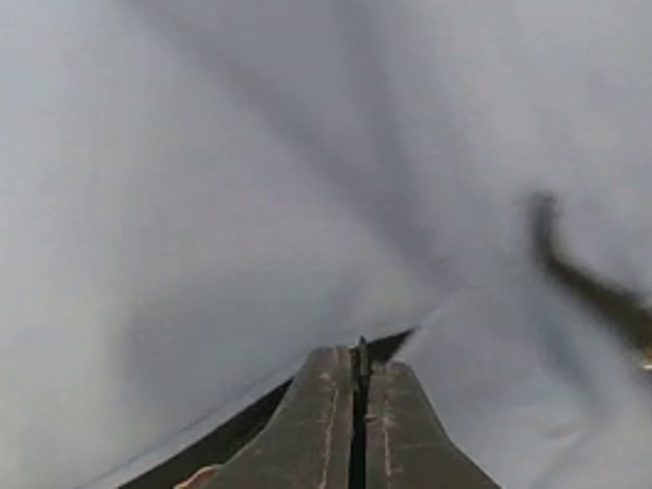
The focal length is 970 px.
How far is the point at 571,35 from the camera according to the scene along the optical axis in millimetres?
217

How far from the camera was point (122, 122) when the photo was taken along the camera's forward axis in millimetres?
192

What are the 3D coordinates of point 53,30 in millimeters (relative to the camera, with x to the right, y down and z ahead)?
(-53, -42, 194)

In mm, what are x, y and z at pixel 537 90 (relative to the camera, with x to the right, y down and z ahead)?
(48, -35, 216)

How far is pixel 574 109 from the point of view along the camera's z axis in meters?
0.21

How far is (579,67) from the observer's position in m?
0.22

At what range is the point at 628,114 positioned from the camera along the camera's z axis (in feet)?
0.71

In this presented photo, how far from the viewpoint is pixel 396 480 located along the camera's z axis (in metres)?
0.09

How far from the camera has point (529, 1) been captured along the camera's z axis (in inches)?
8.61

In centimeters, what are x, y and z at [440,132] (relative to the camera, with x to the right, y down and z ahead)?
(2.6, -2.5, 21.6)

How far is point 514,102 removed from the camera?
0.22m

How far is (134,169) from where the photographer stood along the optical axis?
0.19 meters
